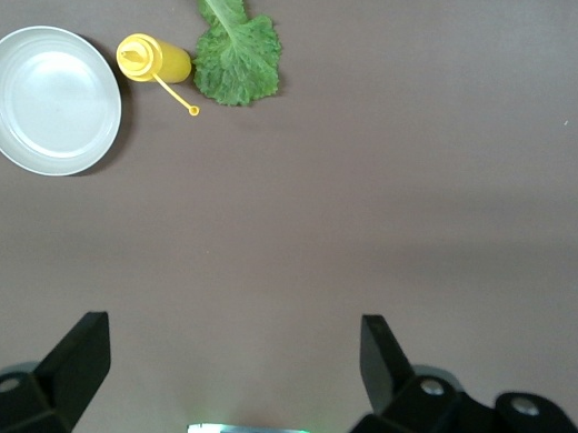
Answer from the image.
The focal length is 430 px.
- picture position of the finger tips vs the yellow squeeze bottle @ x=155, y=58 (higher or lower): lower
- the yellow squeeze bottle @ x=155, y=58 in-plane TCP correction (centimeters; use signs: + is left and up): [10.0, 13.9]
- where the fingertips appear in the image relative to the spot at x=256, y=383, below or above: above
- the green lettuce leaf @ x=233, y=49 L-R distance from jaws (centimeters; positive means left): 2.8
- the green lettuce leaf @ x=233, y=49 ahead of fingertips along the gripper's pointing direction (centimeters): 40.4
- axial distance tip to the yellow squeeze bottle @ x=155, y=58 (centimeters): 28.9
